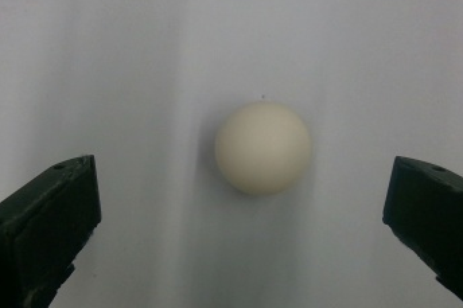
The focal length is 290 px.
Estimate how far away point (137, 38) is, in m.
0.158
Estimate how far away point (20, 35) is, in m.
0.165
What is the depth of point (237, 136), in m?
0.113
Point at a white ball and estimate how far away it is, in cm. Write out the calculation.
Position in the image: (264, 139)
Edge pixels: (216, 148), (310, 148)
Size in the image = 310 - 216 = 94 px
Actual size ≈ 3.9 cm
Distance = focal length * actual size / size in the image = 290 * 3.9 / 94 = 12.0 cm
